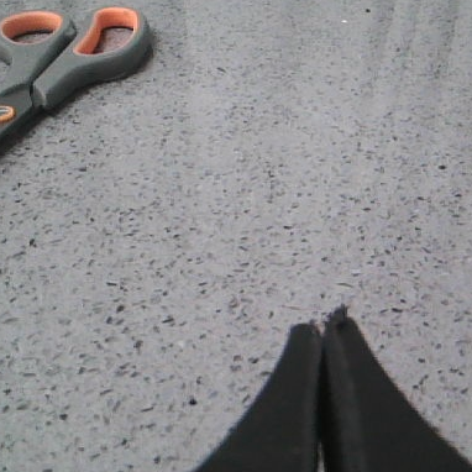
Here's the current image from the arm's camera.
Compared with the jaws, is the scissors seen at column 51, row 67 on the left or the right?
left
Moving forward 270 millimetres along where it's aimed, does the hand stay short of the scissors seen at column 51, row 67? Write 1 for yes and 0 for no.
0
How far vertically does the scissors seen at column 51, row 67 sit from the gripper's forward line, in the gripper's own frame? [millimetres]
up by 31 millimetres
